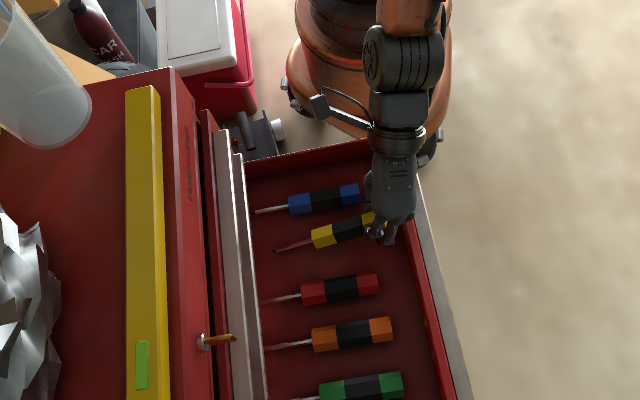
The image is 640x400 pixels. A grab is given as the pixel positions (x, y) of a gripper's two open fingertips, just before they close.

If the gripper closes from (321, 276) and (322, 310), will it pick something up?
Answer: Yes

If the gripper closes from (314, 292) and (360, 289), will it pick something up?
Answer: No

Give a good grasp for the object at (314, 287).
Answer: [[337, 272], [343, 309]]

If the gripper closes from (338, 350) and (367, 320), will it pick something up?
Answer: No

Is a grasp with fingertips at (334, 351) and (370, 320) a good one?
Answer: No

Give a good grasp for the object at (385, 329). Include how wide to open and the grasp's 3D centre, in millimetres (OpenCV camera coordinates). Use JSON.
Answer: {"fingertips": [[349, 315], [356, 356]], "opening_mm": 52, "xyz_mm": [42, 172, 694]}

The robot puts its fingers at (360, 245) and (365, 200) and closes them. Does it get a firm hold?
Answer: No

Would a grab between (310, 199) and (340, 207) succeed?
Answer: No

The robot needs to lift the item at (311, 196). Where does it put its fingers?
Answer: [[304, 189], [348, 216]]

